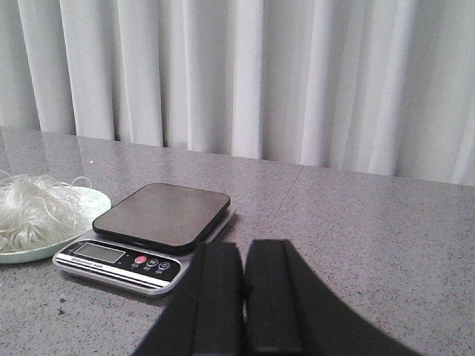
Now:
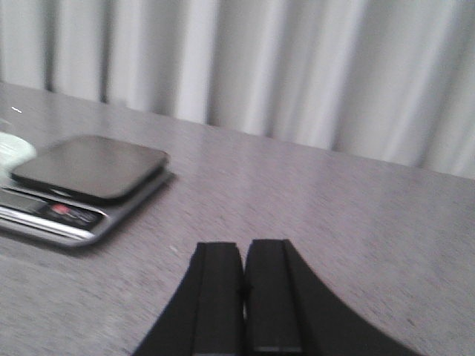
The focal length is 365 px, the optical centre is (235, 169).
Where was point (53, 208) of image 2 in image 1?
[134, 259]
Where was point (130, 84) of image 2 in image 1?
[188, 128]
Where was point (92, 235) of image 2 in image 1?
[168, 283]
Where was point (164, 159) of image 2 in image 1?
[227, 202]
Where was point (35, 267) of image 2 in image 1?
[121, 317]
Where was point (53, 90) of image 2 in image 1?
[120, 140]
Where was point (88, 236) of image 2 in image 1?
[165, 284]
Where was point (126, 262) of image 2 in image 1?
hidden
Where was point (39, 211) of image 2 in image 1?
[122, 262]
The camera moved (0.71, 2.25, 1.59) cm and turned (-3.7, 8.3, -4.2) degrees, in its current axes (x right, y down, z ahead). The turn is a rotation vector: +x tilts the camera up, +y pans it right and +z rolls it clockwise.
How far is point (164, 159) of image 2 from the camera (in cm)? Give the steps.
In image 1: (227, 202)
Lens distortion: small
Corrected for the turn = (227, 202) rotated by (3.7, -8.3, 4.2) degrees = (172, 176)
Disparity in y = 176 - 159 = 17 px
Pixels from centre = 176 - 169 = 7 px
Depth = (focal length · move down - pixels from centre · move ahead) / disparity = (365 · 2.25 - 7 · 1.59) / 17 = (821.25 - 11.13) / 17 = 810.12 / 17 = 47.7 cm
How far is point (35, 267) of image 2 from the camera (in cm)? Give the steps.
In image 1: (121, 317)
Lens distortion: small
Corrected for the turn = (121, 317) rotated by (3.7, -8.3, 4.2) degrees = (53, 287)
Disparity in y = 287 - 267 = 20 px
Pixels from centre = 287 - 169 = 118 px
Depth = (focal length · move down - pixels from centre · move ahead) / disparity = (365 · 2.25 - 118 · 1.59) / 20 = (821.25 - 187.62) / 20 = 633.63 / 20 = 31.7 cm
